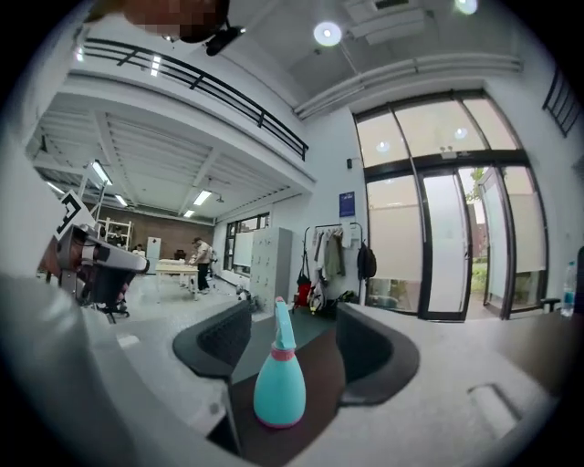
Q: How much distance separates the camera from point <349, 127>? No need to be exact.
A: 244 cm
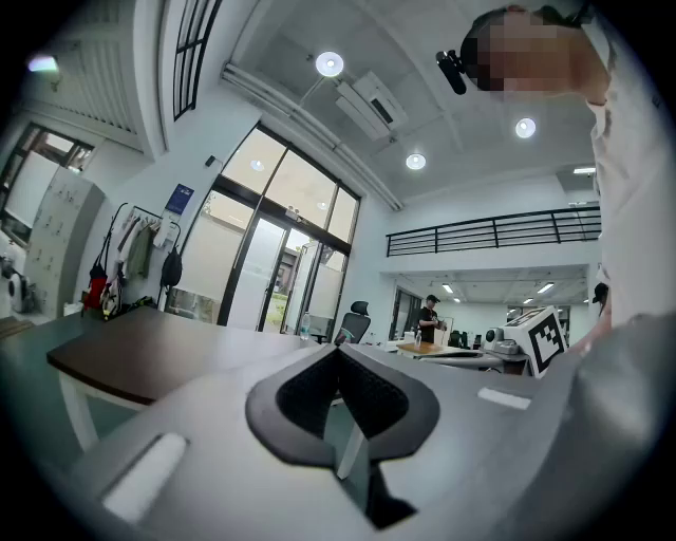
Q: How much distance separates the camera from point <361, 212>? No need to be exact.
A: 454 cm
